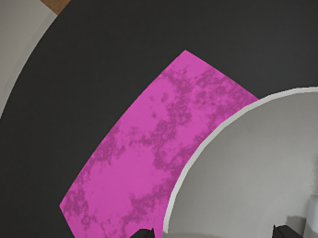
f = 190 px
Prompt: please estimate depth for the bowl seen at (275,187)
Tell me briefly.
Response: Depth: 104 millimeters.

Prompt: What is the true 3D distance from the spot at (136,61) to the bowl seen at (275,187)? Tell me briefly.
Response: That's roughly 184 millimeters.

Prompt: Between the spot at (68,102) and the spot at (164,201), what's the distance? Tell me briefly.
Response: Around 193 millimeters, point to point.

Prompt: How far back from the lens is the spot at (164,201)? Tell me briefly.
Response: The spot at (164,201) sits about 142 millimeters away.

